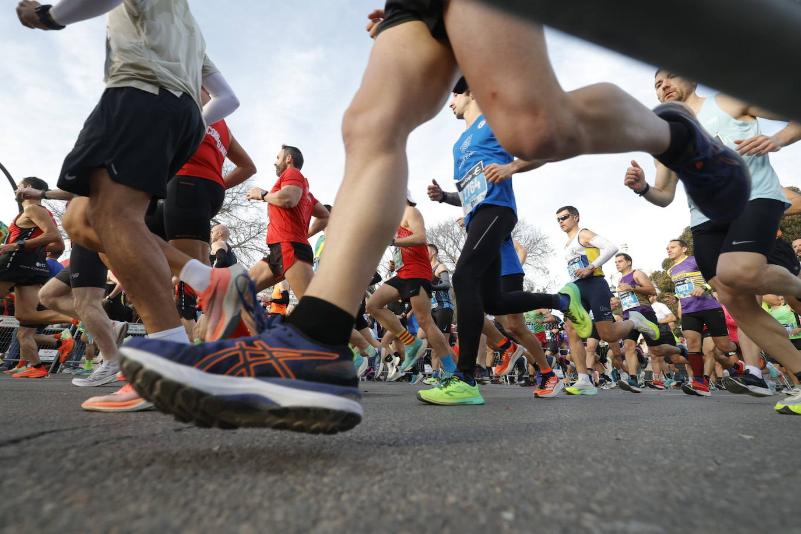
Operator: depth from camera for the point at column 337, row 248
A. 2.13 m
B. 1.34 m
Robot: B
Operator: How far off is the neon green running shoe located at column 452, row 393 from the point at column 611, row 21?
A. 1.25 m
B. 2.24 m
Robot: B
Operator: From this vantage point, how far off is the neon green running shoe located at column 452, row 393?
A. 2.74 m
B. 5.11 m
Robot: A
Operator: Are the camera and the point at column 135, row 141 separated by more than 1 m?
A. No
B. Yes
Robot: B
Operator: For my depth test, please say which of the point at column 415, row 24 and the point at column 611, row 21 is the farther object.
A. the point at column 415, row 24
B. the point at column 611, row 21
Robot: A
Operator: How much distance lies between the point at column 415, row 24 and the point at column 135, row 141, point to point?
A. 2.03 m
B. 0.99 m
Robot: B
